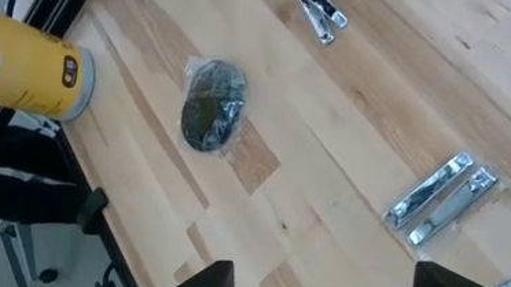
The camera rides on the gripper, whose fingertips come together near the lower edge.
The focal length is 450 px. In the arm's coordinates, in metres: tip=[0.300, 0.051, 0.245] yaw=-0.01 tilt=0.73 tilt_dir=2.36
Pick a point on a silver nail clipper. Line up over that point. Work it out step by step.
Silver nail clipper: pixel (323, 14)
Spot straight below the gripper: (488, 265)
Error right in the picture ≈ -0.129 m
Error up in the picture ≈ 0.228 m
Picture right, in the arm's axes = (cos(yaw), sin(yaw)) = (cos(-0.01), sin(-0.01)) = (1.000, -0.010)
Picture up, in the arm's axes = (-sin(yaw), cos(yaw)) = (0.010, 1.000)
Move = error right × picture right + error up × picture up = -0.129 × (1.000, -0.010) + 0.228 × (0.010, 1.000) = (-0.127, 0.229) m
New position = tip + move = (0.300, 0.051) + (-0.127, 0.229) = (0.173, 0.280) m
Length of the move = √((-0.127)² + 0.229²) = 0.262 m
Lined up already (within 0.02 m)? 0.262 ≥ 0.02, so no
